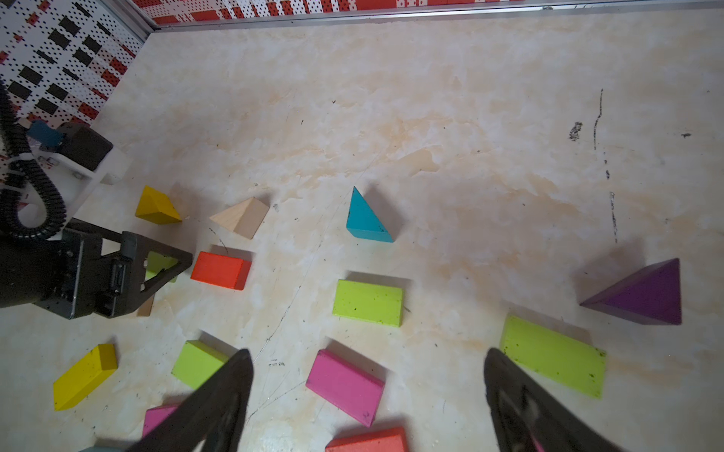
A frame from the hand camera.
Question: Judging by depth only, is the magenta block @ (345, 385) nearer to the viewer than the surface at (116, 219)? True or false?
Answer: True.

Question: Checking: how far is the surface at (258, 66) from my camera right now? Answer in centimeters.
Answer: 39.1 cm.

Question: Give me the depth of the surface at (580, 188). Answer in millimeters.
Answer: 222 mm.

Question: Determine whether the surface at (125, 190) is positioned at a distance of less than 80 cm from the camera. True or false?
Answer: True.

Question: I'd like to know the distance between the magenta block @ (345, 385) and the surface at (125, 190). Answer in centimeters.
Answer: 41.1 cm.

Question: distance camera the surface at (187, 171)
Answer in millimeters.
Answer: 353 mm.

